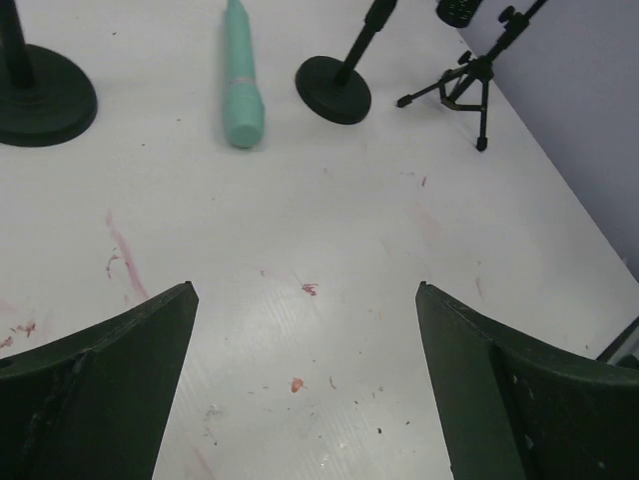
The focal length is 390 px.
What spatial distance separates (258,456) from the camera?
0.306 metres

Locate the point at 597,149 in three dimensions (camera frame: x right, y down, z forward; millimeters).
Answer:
(482, -166, 676)

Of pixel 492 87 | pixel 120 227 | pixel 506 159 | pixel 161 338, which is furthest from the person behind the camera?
pixel 492 87

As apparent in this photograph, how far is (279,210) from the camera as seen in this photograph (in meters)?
0.416

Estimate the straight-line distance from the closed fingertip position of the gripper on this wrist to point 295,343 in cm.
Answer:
22.2

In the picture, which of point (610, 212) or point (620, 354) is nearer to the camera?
point (620, 354)

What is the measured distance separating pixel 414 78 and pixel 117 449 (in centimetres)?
66.4

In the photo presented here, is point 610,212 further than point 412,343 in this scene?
Yes

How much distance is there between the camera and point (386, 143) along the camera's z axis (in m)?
0.536

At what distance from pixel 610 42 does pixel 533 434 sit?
78.3 cm

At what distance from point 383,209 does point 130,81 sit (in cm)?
31.5

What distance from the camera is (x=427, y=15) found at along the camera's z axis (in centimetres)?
75.6

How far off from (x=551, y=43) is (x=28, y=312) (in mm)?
844

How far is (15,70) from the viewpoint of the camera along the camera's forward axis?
324mm

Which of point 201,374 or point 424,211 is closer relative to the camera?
point 201,374

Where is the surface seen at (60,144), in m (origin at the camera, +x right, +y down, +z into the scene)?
(-0.236, -0.090, 0.349)

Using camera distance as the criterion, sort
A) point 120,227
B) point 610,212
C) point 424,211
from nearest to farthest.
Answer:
point 120,227 → point 424,211 → point 610,212

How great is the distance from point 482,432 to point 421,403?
0.321 meters

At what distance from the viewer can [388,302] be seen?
0.422 m

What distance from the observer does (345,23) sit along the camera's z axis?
0.626 m

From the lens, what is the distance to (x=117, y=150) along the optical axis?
369 millimetres

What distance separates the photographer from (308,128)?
48.5 centimetres

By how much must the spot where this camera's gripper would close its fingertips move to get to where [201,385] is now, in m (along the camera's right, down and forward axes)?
(-0.091, 0.094, 0.162)

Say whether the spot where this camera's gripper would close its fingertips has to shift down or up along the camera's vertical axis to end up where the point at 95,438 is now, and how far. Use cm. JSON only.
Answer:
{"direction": "down", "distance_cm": 2.3}

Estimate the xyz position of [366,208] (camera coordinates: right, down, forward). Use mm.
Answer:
(54, -43, 468)

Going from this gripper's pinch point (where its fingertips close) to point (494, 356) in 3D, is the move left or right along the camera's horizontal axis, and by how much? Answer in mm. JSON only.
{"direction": "right", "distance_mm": 44}

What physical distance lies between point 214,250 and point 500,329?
307mm
